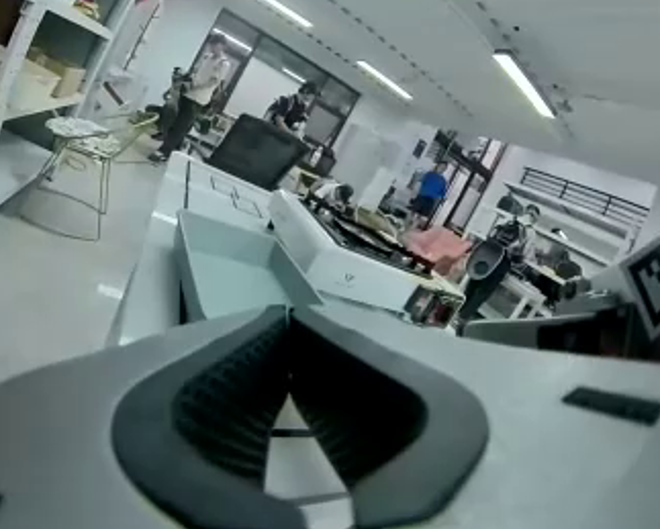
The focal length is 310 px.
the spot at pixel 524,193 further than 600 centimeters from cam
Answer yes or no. no
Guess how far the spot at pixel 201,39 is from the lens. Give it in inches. about 133 inches
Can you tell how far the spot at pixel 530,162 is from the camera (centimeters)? about 426 centimeters
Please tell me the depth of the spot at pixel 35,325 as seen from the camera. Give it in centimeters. about 85 centimeters
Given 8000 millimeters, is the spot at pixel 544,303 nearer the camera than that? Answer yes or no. yes
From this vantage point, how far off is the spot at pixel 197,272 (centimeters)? about 35 centimeters
